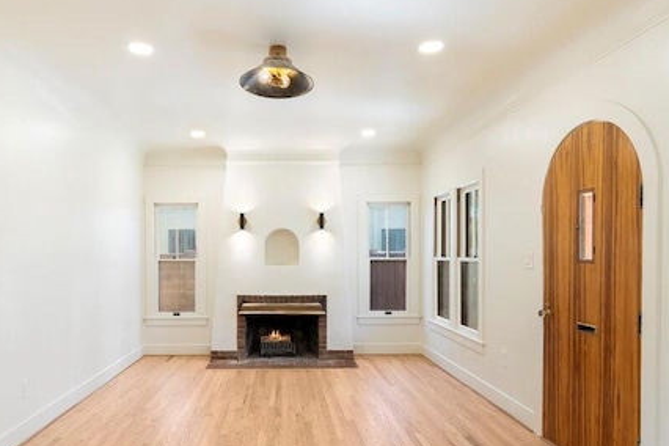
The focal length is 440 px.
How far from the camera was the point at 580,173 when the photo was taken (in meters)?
3.10

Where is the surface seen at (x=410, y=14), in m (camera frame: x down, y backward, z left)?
(-1.16, -2.68, -0.41)

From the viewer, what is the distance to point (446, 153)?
5.39 metres

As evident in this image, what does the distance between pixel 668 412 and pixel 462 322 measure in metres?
2.69

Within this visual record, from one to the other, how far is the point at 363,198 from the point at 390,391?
2.68 metres

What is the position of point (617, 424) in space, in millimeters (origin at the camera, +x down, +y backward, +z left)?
(1152, -2627, -1583)

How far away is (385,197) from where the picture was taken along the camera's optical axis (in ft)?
20.2

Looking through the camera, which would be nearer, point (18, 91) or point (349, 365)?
point (18, 91)

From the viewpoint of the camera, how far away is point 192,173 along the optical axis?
232 inches

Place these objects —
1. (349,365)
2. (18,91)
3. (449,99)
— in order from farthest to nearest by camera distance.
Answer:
(349,365), (449,99), (18,91)

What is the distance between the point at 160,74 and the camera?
3.31 m

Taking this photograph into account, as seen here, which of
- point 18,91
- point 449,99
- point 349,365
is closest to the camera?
point 18,91

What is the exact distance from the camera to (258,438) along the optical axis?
3.07 m

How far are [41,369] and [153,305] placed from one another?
258 cm

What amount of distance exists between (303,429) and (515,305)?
2.00 metres

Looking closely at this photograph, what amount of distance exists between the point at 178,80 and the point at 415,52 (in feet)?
5.81

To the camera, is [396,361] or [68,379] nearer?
[68,379]

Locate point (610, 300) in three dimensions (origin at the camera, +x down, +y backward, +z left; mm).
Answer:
(469, -2772, -1585)

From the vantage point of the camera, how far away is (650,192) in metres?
2.54

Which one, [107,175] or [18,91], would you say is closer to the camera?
[18,91]

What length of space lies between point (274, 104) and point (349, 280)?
2.74m

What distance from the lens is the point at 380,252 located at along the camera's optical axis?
6176 millimetres

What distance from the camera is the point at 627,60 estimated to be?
2.80m
